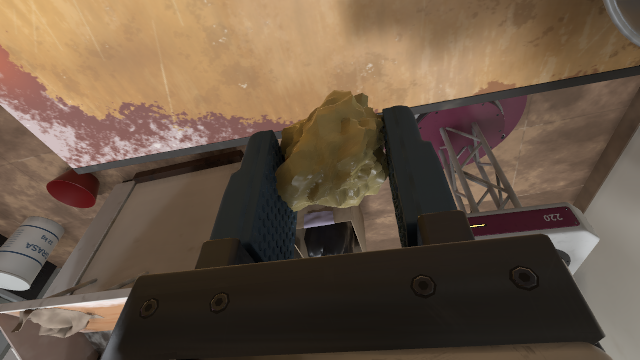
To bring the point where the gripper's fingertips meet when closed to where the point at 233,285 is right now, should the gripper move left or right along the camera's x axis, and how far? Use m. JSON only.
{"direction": "left", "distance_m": 0.026}

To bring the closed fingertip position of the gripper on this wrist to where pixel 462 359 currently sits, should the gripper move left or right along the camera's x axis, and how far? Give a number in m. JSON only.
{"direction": "right", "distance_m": 0.016}

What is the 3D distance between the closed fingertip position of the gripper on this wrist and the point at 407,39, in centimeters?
13.3

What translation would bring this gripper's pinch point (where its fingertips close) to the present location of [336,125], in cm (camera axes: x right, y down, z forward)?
(-0.1, -0.8, -2.5)

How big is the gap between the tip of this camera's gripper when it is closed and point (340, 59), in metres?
0.123

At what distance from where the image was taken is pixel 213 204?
125.2cm

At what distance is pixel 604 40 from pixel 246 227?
0.898ft

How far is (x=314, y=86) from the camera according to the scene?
243mm

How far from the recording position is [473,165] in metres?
1.451

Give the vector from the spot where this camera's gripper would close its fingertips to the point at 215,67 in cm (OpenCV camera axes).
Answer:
(-8.6, -7.4, 10.2)

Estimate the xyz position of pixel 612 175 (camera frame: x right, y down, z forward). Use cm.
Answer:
(128.3, -2.0, 134.7)

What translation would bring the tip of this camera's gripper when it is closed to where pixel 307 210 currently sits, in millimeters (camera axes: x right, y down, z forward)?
(-63, 149, 1257)

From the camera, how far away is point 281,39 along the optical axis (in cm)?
21.7

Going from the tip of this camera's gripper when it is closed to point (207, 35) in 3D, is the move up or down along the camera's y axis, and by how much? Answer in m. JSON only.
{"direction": "up", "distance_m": 0.091}

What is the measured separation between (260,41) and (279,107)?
0.181ft

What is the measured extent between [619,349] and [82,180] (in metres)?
2.694

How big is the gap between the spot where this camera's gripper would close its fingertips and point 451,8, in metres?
0.145

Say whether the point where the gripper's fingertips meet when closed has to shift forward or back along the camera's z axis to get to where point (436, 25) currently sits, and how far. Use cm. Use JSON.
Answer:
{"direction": "forward", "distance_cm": 7.7}

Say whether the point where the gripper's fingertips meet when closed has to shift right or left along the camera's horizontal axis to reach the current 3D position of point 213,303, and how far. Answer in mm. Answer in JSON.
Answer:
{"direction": "left", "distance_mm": 30}

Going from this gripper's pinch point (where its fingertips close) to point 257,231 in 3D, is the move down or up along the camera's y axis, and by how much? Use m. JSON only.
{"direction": "down", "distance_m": 0.026}
